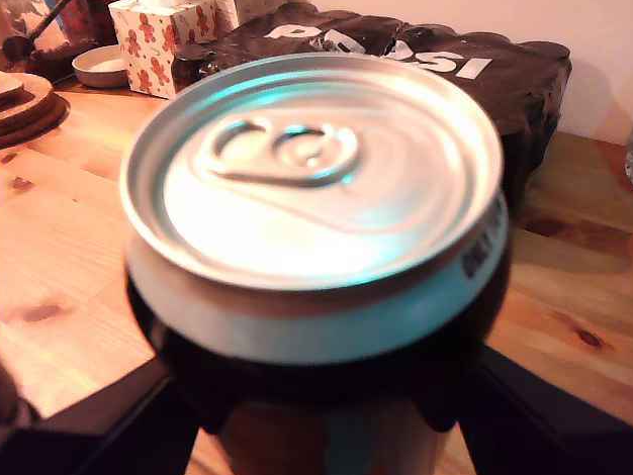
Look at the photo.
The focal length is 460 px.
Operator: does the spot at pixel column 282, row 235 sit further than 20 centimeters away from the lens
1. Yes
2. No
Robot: 2
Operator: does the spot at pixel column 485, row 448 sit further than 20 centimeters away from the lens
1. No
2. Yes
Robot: 1
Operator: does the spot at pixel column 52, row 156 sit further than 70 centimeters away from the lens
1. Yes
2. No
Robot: 2
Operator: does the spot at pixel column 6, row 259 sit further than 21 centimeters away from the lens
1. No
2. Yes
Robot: 2
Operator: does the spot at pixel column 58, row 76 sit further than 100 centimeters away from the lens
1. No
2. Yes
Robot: 1
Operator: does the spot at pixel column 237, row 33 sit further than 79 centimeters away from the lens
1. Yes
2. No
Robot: 2
